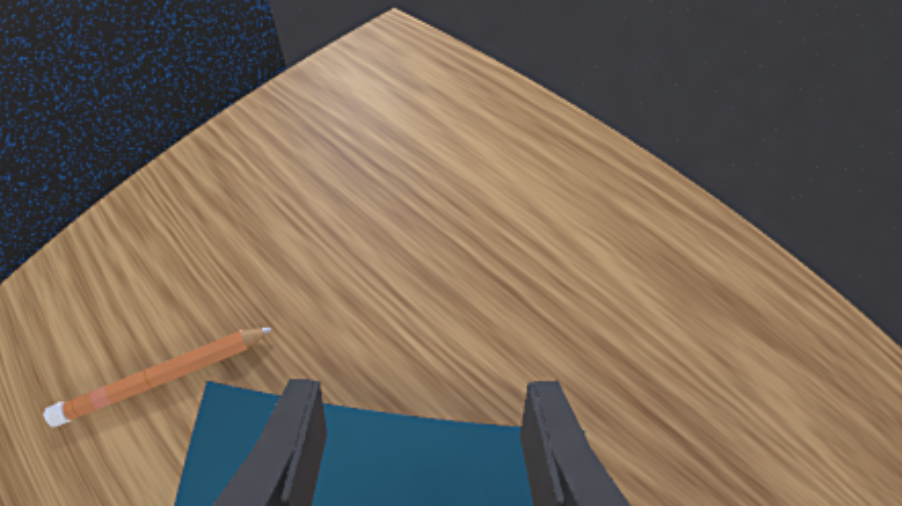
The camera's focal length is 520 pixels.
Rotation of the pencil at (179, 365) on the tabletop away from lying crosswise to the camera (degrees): 27 deg
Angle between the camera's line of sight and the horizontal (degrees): 59 deg
